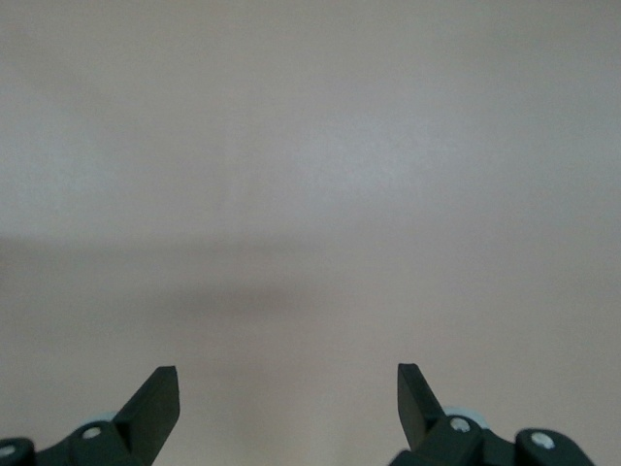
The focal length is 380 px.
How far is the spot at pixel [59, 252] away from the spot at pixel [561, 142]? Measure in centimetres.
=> 88.0
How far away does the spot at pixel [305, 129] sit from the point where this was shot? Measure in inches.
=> 24.7
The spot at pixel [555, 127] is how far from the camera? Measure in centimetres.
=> 62.5
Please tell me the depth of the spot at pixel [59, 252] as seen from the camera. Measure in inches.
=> 25.5
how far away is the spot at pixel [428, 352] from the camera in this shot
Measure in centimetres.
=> 66.5
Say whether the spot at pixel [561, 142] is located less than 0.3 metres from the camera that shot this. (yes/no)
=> no
